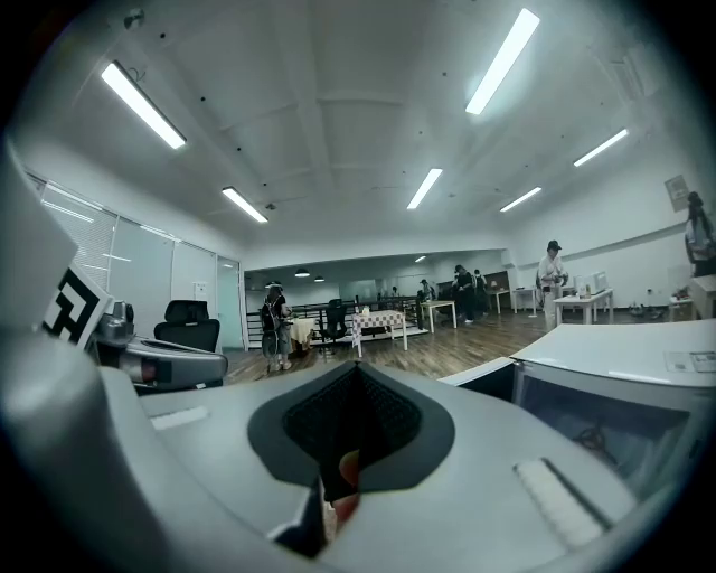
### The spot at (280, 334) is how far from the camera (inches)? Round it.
Looks like 103 in.

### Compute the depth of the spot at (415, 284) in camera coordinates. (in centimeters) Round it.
Close to 550 cm.

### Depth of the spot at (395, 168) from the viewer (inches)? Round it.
About 119 in from the camera.

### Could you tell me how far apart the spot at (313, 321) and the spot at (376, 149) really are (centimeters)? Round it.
Estimated: 347 cm.

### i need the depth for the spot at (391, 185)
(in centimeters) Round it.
That's 351 cm.

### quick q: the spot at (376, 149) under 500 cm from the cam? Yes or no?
yes

